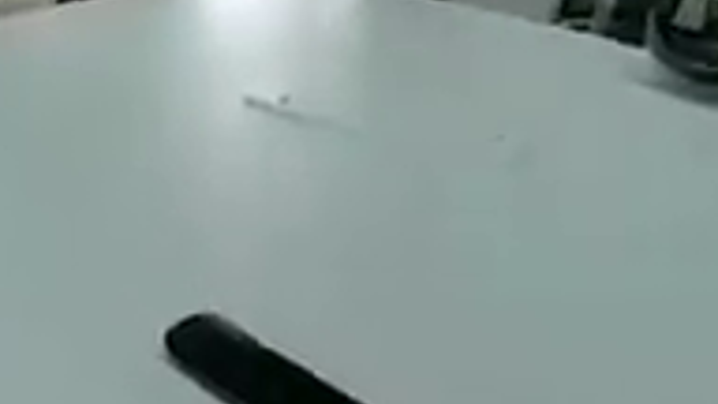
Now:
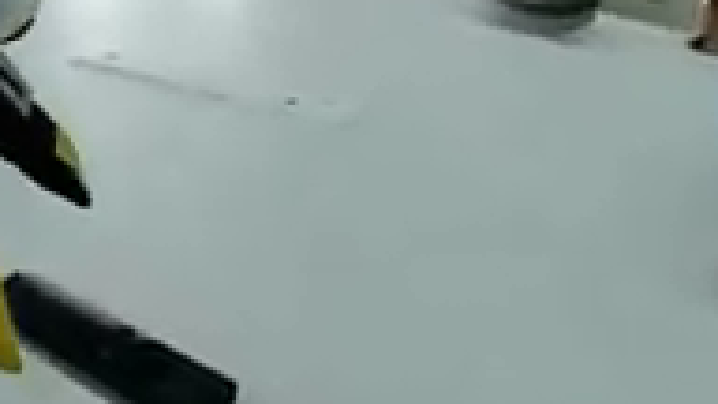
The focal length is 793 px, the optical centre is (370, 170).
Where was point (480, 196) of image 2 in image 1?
[650, 262]
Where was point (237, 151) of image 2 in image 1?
[410, 201]
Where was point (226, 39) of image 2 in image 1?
[394, 86]
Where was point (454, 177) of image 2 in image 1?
[624, 242]
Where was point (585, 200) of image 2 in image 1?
out of view
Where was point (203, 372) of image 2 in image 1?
out of view
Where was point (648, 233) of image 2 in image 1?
out of view
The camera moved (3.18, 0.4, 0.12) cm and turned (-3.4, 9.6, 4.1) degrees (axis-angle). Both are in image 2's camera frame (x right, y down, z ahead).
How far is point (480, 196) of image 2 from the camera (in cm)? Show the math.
Same point in image 1: (650, 262)
Lens distortion: too large to triangulate
Depth by eye ≈ 58.0 cm
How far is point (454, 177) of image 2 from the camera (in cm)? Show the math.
Same point in image 1: (624, 242)
Lens distortion: too large to triangulate
Depth by eye ≈ 60.0 cm
